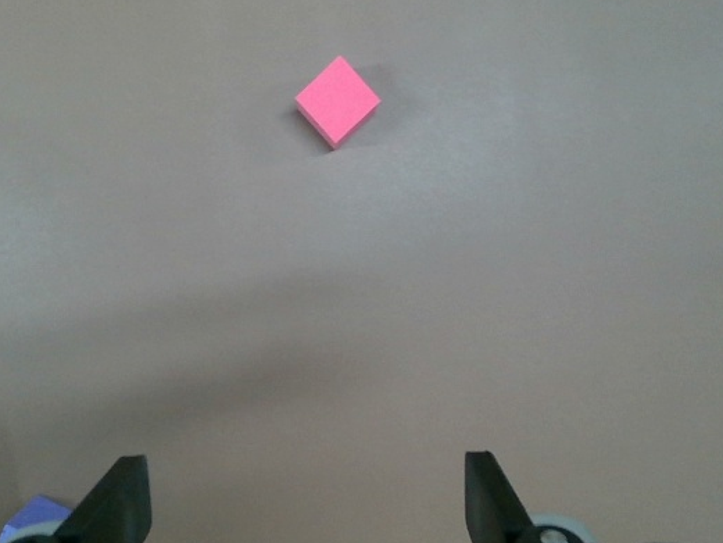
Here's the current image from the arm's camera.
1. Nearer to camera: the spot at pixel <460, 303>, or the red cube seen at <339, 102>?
red cube seen at <339, 102>
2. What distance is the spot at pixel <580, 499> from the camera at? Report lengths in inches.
24.6
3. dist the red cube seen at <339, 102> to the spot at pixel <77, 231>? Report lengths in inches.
12.7
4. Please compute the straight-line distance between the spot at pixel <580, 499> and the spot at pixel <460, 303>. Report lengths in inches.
10.7
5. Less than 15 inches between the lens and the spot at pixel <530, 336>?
No.
